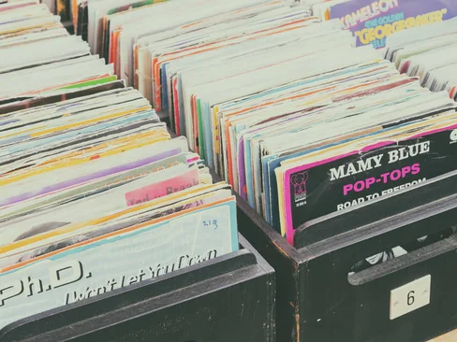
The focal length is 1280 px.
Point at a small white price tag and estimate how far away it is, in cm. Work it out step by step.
Location: (410, 297)
Edges: (390, 312), (430, 281)
Span in the image = √((430 − 390)² + (312 − 281)²) = 51 px
True span ≈ 4.3 cm
Depth = focal length × true span / span in the image = 1280 × 4.3 / 51 = 107.9 cm
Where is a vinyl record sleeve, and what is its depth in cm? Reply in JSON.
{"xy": [371, 173], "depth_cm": 105.0}
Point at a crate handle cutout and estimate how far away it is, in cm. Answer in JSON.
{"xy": [406, 256], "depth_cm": 108.2}
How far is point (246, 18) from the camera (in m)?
1.235
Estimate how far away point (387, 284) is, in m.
1.070
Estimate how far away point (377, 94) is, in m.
1.104
